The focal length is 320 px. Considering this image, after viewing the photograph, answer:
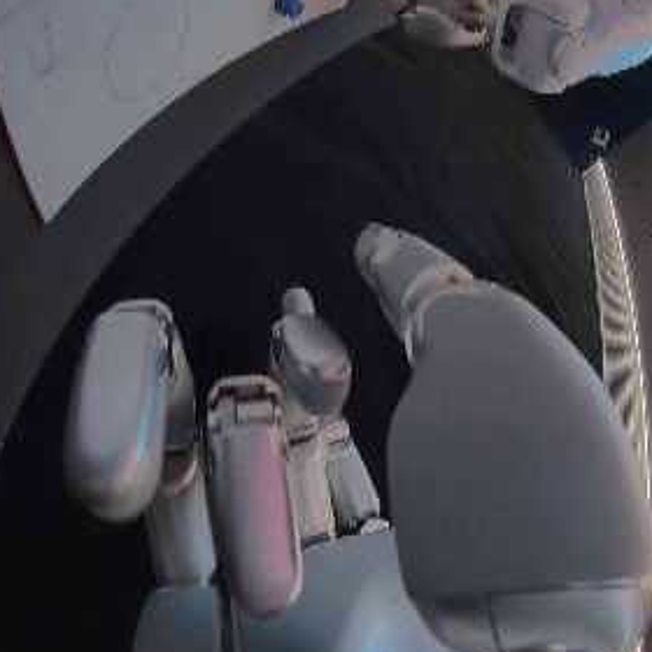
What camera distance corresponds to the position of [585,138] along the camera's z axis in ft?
6.02

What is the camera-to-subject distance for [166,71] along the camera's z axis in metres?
0.18

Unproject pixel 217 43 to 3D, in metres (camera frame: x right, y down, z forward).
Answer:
(-0.092, -0.175, 0.209)

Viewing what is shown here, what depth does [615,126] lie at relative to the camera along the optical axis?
162.4cm

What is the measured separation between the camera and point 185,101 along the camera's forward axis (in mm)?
238

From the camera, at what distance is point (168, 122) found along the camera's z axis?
0.774 feet

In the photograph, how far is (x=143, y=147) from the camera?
0.22m

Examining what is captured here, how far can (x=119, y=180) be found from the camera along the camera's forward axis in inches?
8.63

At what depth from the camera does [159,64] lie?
17.2cm

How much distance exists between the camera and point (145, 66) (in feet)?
0.53
